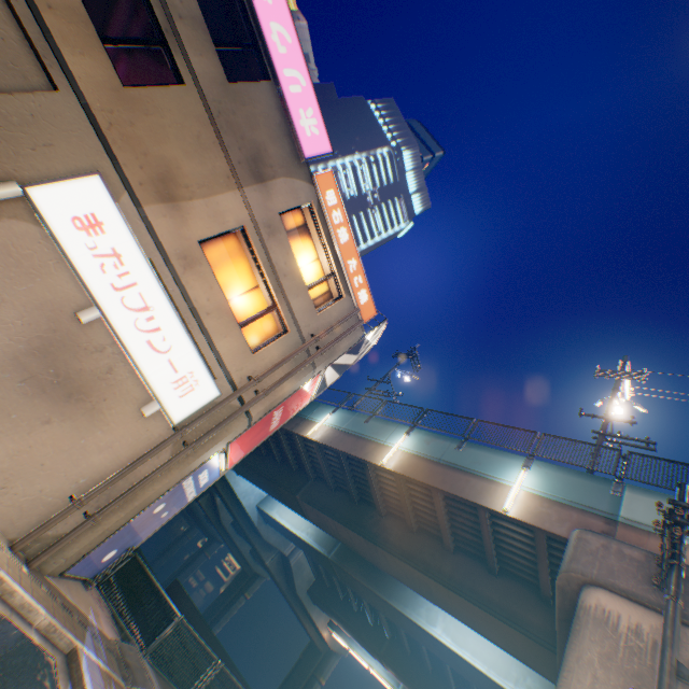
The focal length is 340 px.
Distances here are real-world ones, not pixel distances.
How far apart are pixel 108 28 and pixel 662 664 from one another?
17.1 meters

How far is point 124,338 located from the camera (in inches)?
328

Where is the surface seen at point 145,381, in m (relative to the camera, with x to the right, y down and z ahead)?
(-5.03, 0.94, 8.72)

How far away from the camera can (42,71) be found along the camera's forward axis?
7469 mm

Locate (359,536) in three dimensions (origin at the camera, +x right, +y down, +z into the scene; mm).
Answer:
(679, 8977, 16094)

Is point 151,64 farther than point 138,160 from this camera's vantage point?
Yes

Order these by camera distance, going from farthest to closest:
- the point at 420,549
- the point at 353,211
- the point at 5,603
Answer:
the point at 353,211 > the point at 420,549 > the point at 5,603

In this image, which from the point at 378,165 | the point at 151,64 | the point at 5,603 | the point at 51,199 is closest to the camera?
the point at 5,603

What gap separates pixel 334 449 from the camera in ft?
54.6

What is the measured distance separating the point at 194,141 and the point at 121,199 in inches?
105

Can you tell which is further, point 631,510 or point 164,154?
point 631,510

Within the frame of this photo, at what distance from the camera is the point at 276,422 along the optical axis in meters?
13.7

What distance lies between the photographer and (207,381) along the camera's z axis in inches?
386

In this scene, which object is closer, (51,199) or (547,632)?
(51,199)

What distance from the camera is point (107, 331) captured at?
829 centimetres

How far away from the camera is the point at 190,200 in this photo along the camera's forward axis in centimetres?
946

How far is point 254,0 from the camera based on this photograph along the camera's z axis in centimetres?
1023

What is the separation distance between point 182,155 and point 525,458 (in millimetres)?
14578

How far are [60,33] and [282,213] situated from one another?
6.28m

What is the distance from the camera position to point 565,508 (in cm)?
1041

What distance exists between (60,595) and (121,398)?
4401 millimetres

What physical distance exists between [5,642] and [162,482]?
4.11m

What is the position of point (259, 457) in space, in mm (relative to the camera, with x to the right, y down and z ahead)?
(-5826, 7756, 23750)
